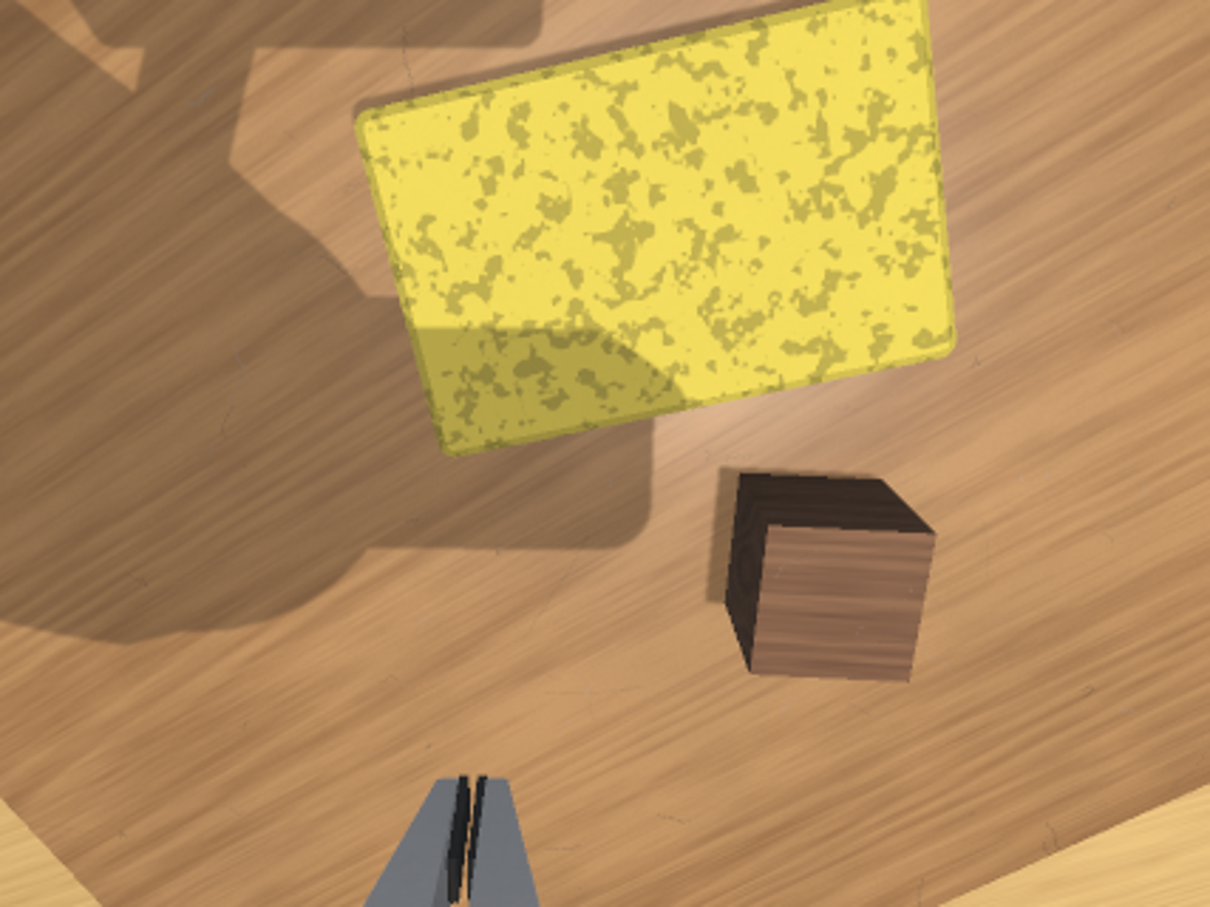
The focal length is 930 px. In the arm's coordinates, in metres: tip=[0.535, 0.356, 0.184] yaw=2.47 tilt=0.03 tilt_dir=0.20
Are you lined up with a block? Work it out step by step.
Block: at (826, 576)
Going straight down, the gripper lands at: (518, 505)
Offset right in the image: about 0.062 m
Offset up in the image: about -0.003 m
Image right, in the arm's axes = (cos(yaw), sin(yaw)) = (cos(2.47), sin(2.47)) = (-0.783, 0.622)
Image up, in the arm's axes = (-sin(yaw), cos(yaw)) = (-0.622, -0.783)
Move = offset right * image right + offset up * image up = 0.062 * (-0.783, 0.622) + (-0.003) * (-0.622, -0.783) = (-0.047, 0.041) m
Goal = tip + move = (0.535, 0.356) + (-0.047, 0.041) = (0.488, 0.397) m
Distance to move = sqrt((-0.047)^2 + 0.041^2) = 0.062 m
Lined up (within 0.02 m)? 0.062 >= 0.02, so no
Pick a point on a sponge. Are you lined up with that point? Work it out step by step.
Sponge: at (670, 222)
Going straight down, the gripper lands at: (518, 505)
Offset right in the image: about 0.030 m
Offset up in the image: about 0.065 m
Image right, in the arm's axes = (cos(yaw), sin(yaw)) = (cos(2.47), sin(2.47)) = (-0.783, 0.622)
Image up, in the arm's axes = (-sin(yaw), cos(yaw)) = (-0.622, -0.783)
Move = offset right * image right + offset up * image up = 0.030 * (-0.783, 0.622) + 0.065 * (-0.622, -0.783) = (-0.064, -0.032) m
Goal = tip + move = (0.535, 0.356) + (-0.064, -0.032) = (0.471, 0.324) m
Distance to move = sqrt((-0.064)^2 + (-0.032)^2) = 0.072 m
Lined up (within 0.02 m)? 0.072 >= 0.02, so no
